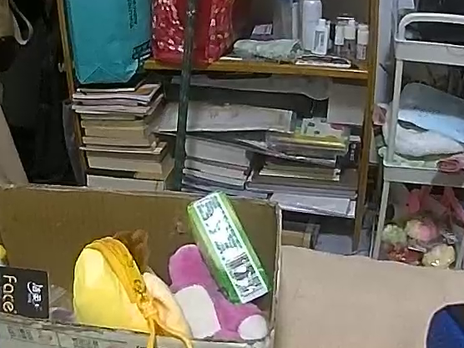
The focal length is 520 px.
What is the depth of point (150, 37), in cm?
109.5
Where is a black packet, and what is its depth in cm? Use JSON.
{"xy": [2, 291], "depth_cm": 31.5}
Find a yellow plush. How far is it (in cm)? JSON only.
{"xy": [123, 287], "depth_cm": 27.3}
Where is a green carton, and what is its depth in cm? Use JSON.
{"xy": [229, 249], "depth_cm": 32.5}
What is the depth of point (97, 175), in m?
1.256
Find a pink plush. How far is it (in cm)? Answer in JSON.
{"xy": [206, 304], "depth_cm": 31.6}
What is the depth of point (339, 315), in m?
0.423
